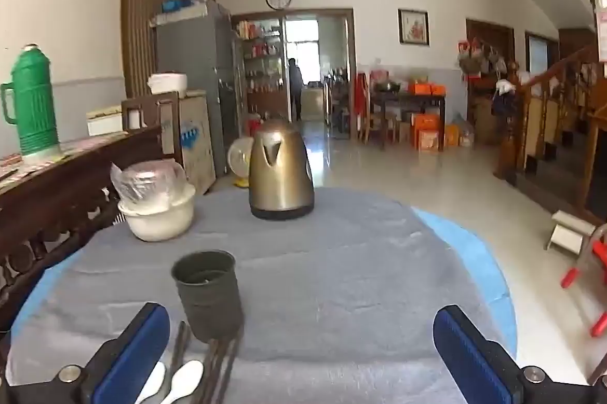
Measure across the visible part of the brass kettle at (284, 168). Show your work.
Physical size ≈ 12.7 cm
Endpoints: (249, 170), (310, 168)
Size in pixels = √((310 − 249)² + (170 − 168)²) = 61 px
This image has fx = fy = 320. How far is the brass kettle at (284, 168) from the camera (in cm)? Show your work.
Depth = focal length × physical size ÷ size in pixels = 320 × 12.7 ÷ 61 = 66.6 cm
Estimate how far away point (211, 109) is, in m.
2.821
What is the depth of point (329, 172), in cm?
299.8
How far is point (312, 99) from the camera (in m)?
4.848
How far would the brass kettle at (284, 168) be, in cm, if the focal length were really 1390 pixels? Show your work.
Depth = focal length × physical size ÷ size in pixels = 1390 × 12.7 ÷ 61 = 289.4 cm
